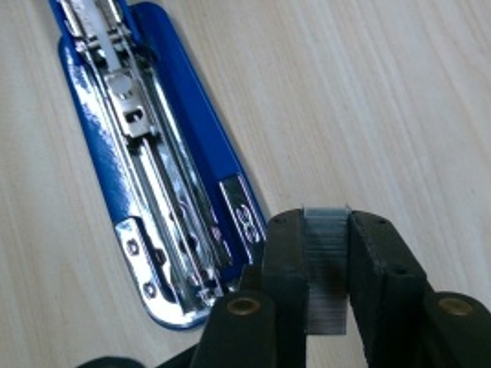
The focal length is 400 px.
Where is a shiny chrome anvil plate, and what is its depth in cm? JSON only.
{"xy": [185, 218], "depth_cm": 15.2}
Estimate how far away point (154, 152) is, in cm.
15.2
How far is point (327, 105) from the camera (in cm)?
17.9
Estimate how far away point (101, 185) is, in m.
0.158
